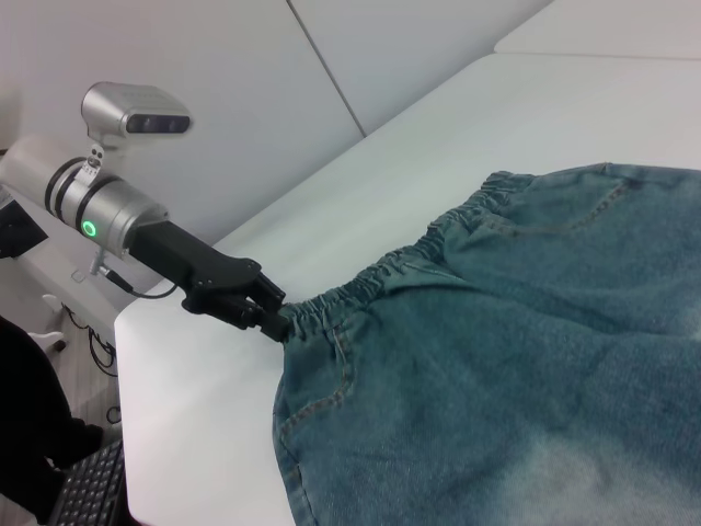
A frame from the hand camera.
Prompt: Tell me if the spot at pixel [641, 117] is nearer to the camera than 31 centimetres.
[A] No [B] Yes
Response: A

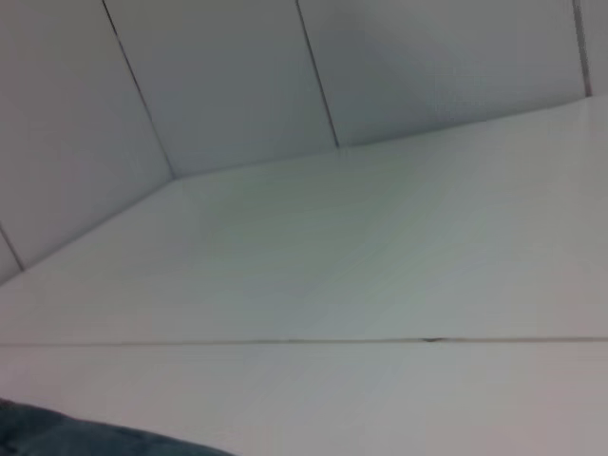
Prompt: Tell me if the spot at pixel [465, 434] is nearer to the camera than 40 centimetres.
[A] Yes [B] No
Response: A

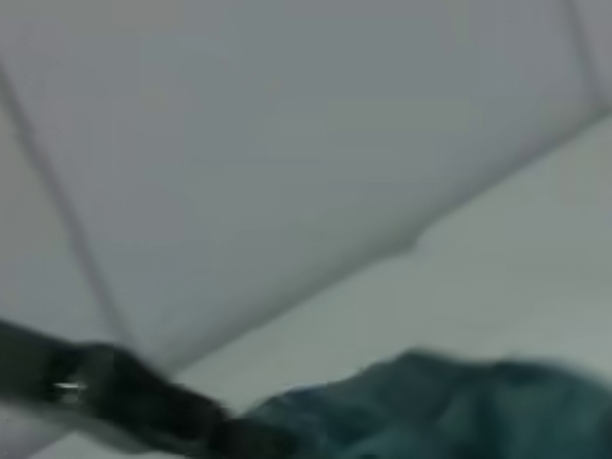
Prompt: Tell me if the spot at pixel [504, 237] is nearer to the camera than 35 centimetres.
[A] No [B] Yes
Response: A

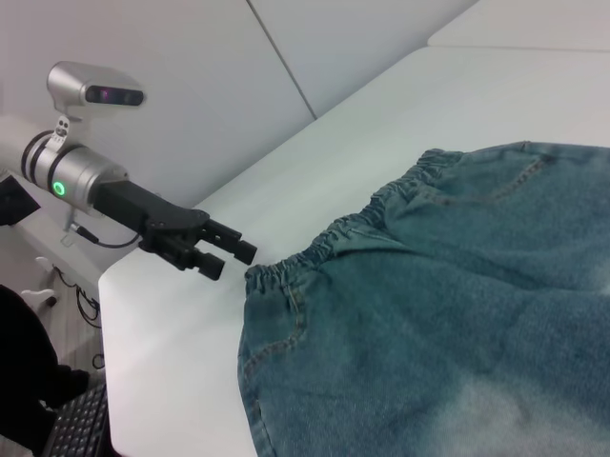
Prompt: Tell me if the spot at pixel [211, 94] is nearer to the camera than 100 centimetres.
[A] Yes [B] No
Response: A

